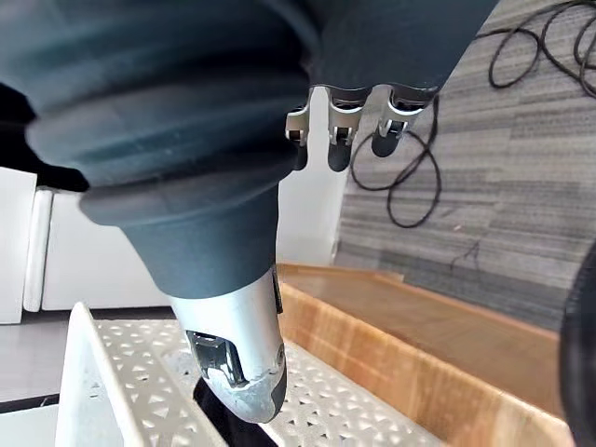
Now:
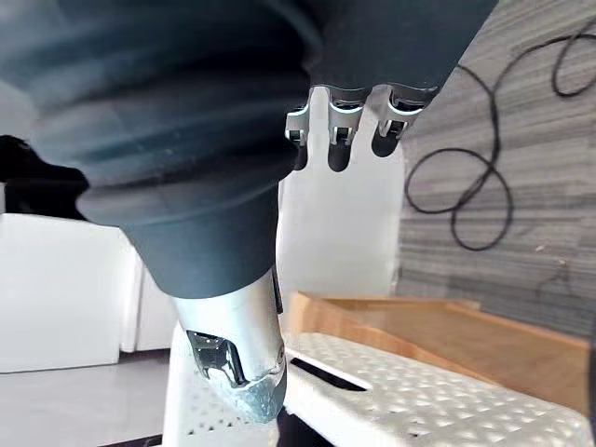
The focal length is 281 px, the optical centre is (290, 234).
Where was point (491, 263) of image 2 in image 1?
[416, 239]
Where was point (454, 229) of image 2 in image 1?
[390, 206]
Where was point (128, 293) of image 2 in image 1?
[34, 248]
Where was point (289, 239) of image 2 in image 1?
hidden
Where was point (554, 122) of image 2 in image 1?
[485, 112]
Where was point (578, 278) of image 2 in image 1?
[485, 256]
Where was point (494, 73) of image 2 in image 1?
hidden
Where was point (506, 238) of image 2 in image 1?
[431, 218]
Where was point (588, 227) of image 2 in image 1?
[499, 211]
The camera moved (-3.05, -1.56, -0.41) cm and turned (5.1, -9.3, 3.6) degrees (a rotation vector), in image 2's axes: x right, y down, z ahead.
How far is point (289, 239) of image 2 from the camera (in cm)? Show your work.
Match in image 1: hidden, so can't triangulate
Depth ~ 53.8 cm
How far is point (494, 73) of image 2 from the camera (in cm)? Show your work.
Match in image 1: hidden, so can't triangulate
Depth ~ 63.2 cm
